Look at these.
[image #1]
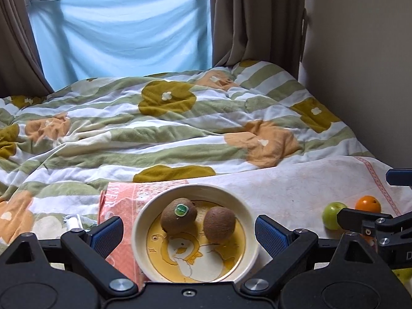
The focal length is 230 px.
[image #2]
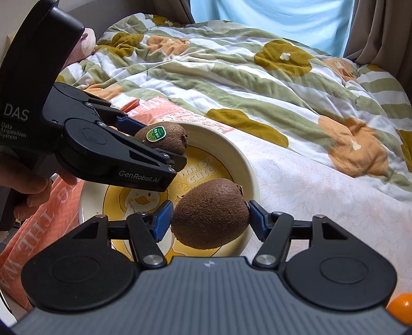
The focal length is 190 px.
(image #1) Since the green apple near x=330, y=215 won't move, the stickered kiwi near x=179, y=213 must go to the right in the image to meet it.
